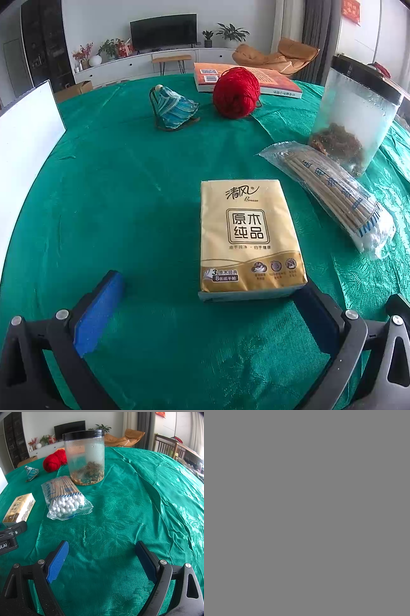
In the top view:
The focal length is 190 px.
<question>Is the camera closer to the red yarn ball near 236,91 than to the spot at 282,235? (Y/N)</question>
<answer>N</answer>
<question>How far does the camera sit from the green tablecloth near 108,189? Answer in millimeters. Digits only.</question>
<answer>160</answer>
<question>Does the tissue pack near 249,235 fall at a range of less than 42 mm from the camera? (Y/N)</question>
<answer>N</answer>
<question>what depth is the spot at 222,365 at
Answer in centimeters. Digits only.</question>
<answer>7.9</answer>
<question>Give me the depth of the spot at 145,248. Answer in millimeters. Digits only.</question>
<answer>125</answer>
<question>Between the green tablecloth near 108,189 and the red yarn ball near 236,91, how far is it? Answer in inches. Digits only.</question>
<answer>7.0</answer>
